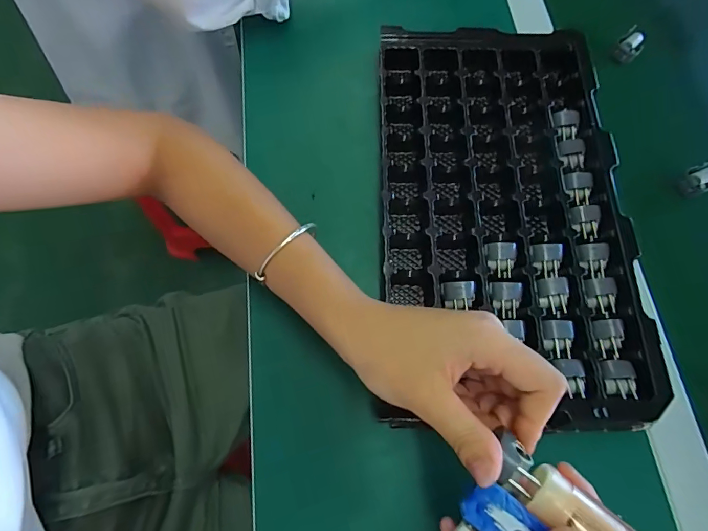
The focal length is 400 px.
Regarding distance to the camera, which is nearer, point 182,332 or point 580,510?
point 580,510

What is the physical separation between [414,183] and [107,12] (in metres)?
0.51

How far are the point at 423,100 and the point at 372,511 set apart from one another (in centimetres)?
34.0

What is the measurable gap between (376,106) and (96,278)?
0.98 metres

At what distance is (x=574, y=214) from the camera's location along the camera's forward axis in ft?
1.11

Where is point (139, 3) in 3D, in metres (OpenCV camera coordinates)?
(-0.281, -0.344, 0.527)

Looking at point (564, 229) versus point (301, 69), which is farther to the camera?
point (301, 69)

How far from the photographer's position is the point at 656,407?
0.918 feet

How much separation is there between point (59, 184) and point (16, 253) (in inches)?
40.38

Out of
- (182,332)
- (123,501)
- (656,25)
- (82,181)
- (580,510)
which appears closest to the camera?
(580,510)

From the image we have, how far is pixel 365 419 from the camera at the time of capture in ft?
1.01

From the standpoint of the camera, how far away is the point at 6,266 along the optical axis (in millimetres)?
1014

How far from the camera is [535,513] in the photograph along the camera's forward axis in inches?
7.73

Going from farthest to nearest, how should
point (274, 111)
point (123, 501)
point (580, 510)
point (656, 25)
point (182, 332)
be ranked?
point (656, 25) → point (182, 332) → point (274, 111) → point (123, 501) → point (580, 510)

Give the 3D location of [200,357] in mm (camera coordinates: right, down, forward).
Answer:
(-183, 109, 478)

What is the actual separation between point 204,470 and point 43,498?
0.14 metres

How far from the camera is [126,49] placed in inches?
24.23

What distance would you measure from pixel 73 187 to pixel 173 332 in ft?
0.86

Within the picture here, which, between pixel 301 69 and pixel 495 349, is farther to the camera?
pixel 301 69

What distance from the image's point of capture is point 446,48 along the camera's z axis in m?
0.39

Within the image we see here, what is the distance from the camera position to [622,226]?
0.33 metres

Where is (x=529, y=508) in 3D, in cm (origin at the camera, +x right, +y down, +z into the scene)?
(8.7, 12.0, 19.8)

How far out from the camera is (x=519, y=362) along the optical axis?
0.20m
